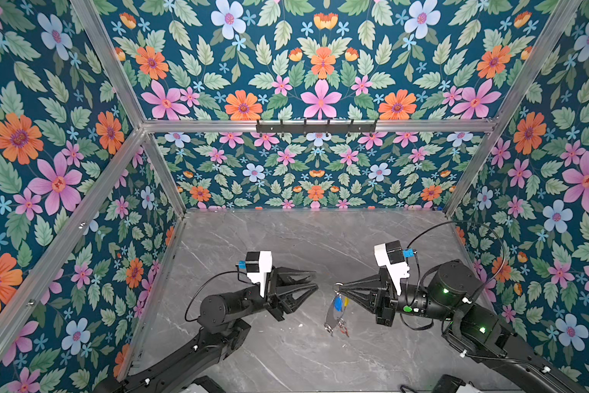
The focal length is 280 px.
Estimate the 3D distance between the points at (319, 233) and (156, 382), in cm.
80.6
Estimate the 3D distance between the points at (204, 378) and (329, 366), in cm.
35.6
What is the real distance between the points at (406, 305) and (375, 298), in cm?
5.5
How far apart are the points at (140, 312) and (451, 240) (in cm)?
120.4
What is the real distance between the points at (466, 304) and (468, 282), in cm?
3.5
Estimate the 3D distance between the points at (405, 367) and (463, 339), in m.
0.426
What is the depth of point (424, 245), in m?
1.114
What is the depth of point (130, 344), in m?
0.915
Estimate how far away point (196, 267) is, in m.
1.053
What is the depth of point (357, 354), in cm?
85.3
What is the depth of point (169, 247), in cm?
116.6
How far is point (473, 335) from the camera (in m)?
0.459
